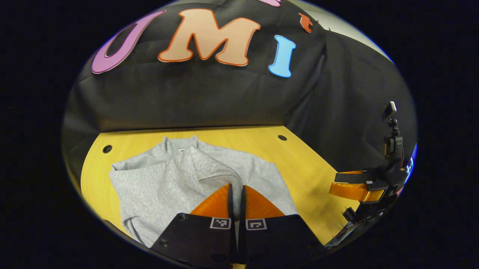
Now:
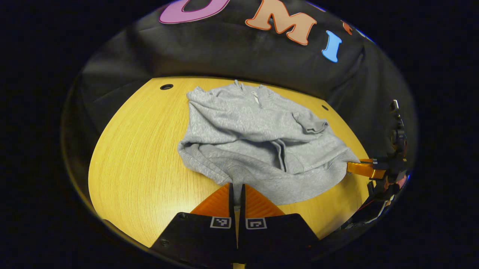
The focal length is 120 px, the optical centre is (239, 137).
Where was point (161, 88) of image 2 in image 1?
[103, 150]
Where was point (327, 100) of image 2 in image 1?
[286, 125]
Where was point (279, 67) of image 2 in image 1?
[213, 104]
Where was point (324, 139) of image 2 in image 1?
hidden
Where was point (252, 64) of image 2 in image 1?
[180, 108]
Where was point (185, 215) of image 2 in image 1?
on the gripper
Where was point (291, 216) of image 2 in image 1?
on the gripper
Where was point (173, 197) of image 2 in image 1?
out of view
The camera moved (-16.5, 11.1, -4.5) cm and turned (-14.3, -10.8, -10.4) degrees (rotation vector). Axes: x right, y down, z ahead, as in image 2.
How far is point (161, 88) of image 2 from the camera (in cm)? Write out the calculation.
Same point in image 1: (103, 150)
Lens distortion: too large to triangulate
Depth by eye ≈ 35.3 cm
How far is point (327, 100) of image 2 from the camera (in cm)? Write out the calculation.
Same point in image 1: (286, 125)
Lens distortion: too large to triangulate
Depth by eye ≈ 63.0 cm
